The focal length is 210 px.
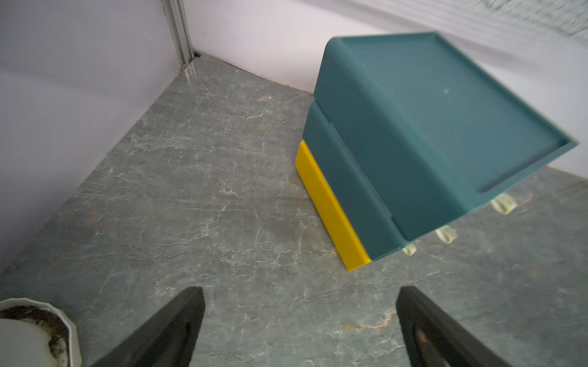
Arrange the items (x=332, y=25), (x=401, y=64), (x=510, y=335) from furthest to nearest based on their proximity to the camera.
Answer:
1. (x=332, y=25)
2. (x=510, y=335)
3. (x=401, y=64)

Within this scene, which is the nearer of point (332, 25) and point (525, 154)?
point (525, 154)

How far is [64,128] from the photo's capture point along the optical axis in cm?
31.1

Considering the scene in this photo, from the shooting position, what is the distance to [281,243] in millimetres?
330

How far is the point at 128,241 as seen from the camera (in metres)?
0.293

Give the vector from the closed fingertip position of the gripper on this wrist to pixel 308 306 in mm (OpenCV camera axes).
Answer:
(16, 116, 197)

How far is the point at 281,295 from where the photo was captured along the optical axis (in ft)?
0.962

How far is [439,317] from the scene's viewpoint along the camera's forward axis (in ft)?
0.237

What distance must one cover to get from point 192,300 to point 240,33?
54.5 cm

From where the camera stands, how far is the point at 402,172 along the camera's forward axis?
0.579 feet

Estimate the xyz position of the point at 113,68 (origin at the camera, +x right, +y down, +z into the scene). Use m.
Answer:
(-0.323, -0.185, 0.363)

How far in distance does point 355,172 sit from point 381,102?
0.077m

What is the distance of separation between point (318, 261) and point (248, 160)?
213 millimetres

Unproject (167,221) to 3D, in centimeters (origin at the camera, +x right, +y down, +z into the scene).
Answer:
(-19.8, 5.8, 31.6)

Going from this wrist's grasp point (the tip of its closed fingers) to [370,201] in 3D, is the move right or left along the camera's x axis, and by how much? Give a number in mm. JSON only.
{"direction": "right", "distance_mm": 80}

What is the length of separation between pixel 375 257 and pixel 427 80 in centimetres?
19.1

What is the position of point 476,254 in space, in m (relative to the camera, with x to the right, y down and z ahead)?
(0.333, 0.128, 0.381)

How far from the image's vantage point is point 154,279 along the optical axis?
277 mm

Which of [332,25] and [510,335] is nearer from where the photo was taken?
[510,335]

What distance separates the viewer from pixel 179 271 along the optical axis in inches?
11.27

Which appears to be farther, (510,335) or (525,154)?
(510,335)

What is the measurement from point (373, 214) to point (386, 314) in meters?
0.176

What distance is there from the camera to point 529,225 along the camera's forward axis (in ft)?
1.437

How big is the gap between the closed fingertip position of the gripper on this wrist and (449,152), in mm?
159

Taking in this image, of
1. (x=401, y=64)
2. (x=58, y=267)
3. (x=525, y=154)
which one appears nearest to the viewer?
(x=525, y=154)

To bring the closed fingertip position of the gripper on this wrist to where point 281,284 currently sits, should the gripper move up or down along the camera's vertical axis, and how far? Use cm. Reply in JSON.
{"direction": "down", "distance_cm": 9.1}

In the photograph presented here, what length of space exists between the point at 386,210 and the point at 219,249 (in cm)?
23.9
